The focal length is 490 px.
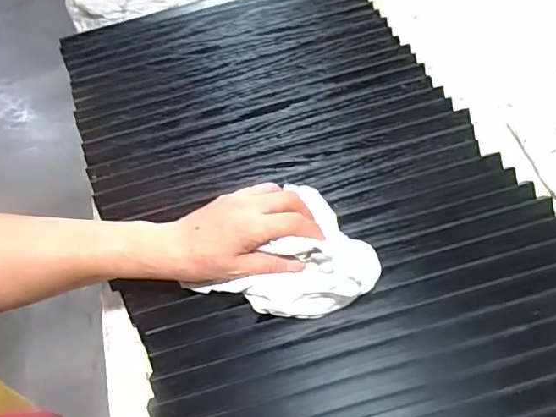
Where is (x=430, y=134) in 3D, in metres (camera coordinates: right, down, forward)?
(0.158, -0.072, 0.524)

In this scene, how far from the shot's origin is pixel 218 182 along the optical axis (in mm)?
529

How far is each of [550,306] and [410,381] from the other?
132mm

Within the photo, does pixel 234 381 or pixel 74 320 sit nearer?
pixel 234 381

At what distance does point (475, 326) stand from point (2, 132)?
263.5 centimetres

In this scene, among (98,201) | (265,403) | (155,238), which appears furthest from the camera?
(98,201)

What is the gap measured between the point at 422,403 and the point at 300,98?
0.36 meters

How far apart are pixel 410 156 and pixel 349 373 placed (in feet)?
0.78

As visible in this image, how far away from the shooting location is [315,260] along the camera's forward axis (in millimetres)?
415

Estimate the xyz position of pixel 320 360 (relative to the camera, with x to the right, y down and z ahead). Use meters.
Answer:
(0.035, 0.127, 0.393)

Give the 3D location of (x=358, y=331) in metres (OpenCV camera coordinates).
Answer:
(0.067, 0.104, 0.403)

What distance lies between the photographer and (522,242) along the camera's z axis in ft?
1.42

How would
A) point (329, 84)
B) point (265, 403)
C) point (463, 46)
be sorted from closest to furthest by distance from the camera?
point (265, 403) < point (329, 84) < point (463, 46)

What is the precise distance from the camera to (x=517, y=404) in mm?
350

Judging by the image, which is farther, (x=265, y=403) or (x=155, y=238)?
(x=155, y=238)

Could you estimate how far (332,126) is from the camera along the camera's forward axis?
553 millimetres

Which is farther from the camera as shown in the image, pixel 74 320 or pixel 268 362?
pixel 74 320

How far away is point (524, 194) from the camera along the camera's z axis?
0.47 m

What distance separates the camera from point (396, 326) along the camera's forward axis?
402 mm

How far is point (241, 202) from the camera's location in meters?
0.41

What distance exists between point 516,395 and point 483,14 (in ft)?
1.77

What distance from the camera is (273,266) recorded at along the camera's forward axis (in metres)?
0.41

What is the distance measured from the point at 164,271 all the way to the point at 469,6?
1.886ft
